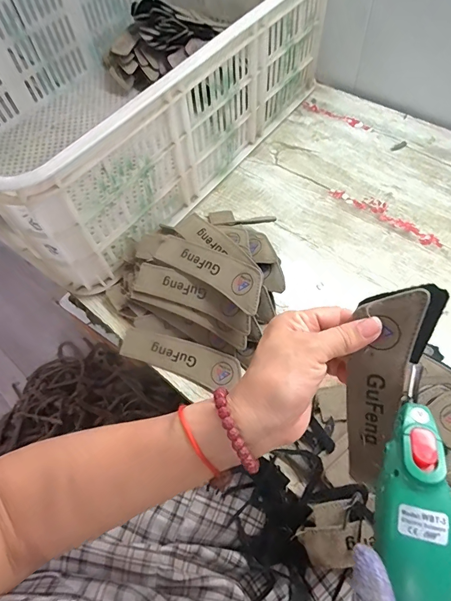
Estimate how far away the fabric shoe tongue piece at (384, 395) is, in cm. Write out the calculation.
Opposite edges: (429, 283), (352, 479)
Real span ≈ 15.6 cm
Span in pixels = √((429 - 352)² + (479 - 283)²) = 211 px
Focal length ≈ 370 px
Distance = focal length · real span / span in pixels = 370 · 15.6 / 211 = 27.4 cm
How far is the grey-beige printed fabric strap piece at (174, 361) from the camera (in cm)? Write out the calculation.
Opposite edges: (123, 338), (239, 379)
Real span ≈ 14.4 cm
Span in pixels = √((239 - 123)² + (379 - 338)²) = 123 px
Distance = focal length · real span / span in pixels = 370 · 14.4 / 123 = 43.3 cm
